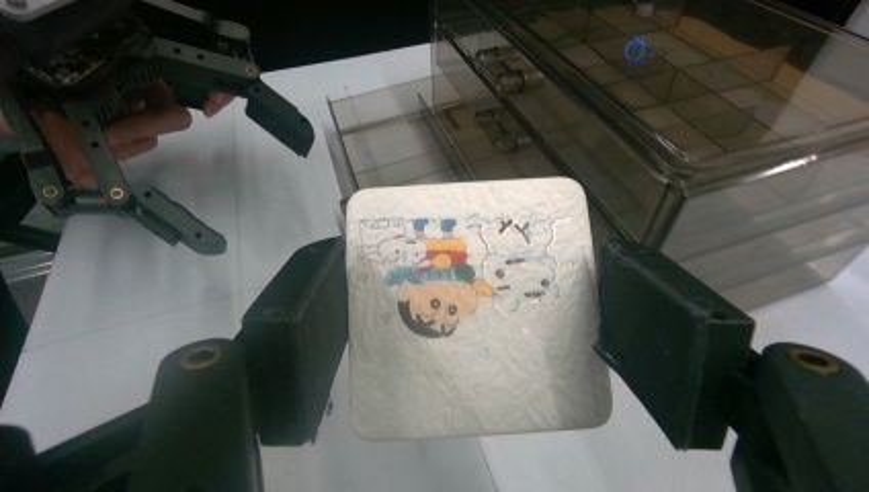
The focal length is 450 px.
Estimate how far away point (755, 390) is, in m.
0.063
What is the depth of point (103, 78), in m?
0.199
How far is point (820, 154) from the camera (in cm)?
13.4
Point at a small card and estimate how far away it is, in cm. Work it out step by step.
Position in the image: (472, 281)
Opposite edges: (469, 182), (482, 434)
Apparent span = √((482 - 469)² + (434 - 182)²) = 252 px
Real span ≈ 5.1 cm
Depth = focal length × real span / apparent span = 450 × 5.1 / 252 = 9.1 cm
